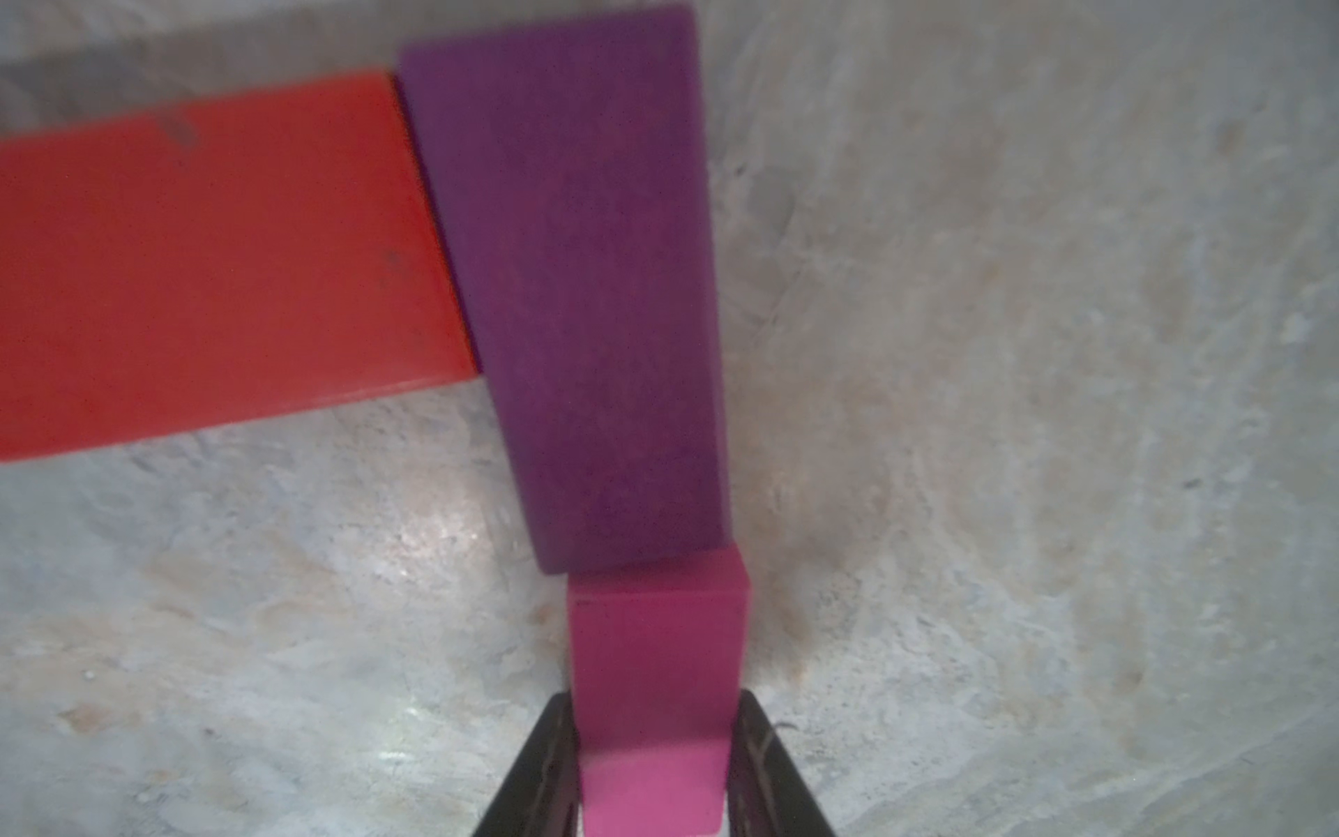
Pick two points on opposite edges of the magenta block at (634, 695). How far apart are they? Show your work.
Real size ~ 2.8 cm
Opposite edges: (573, 699), (738, 690)
Apparent size = sqrt((738 - 573)**2 + (699 - 690)**2) = 165 px
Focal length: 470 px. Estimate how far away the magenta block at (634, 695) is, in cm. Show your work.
Distance = focal length * real size / apparent size = 470 * 2.8 / 165 = 8.0 cm
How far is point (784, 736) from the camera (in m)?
0.11
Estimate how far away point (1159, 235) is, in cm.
7.1
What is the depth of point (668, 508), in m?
0.07
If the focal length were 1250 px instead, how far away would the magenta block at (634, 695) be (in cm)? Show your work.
Distance = focal length * real size / apparent size = 1250 * 2.8 / 165 = 21.2 cm
